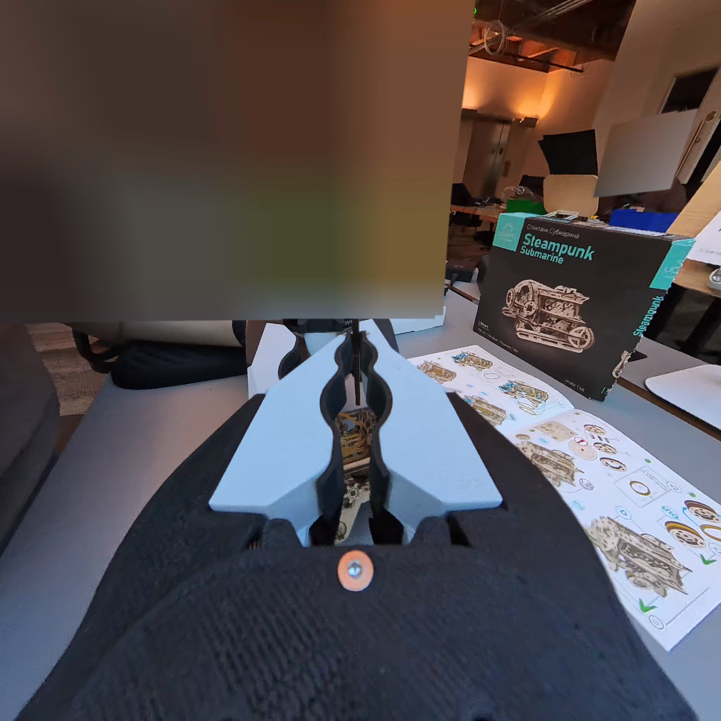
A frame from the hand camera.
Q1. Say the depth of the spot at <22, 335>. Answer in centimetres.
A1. around 23.2 centimetres

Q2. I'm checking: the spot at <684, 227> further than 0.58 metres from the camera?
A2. no

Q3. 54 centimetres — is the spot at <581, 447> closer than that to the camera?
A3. yes

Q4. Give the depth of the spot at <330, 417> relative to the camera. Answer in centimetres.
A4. around 10.3 centimetres

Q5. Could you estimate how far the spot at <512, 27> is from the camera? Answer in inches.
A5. around 171.3 inches

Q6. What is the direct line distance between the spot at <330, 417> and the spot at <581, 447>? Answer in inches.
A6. around 11.0 inches

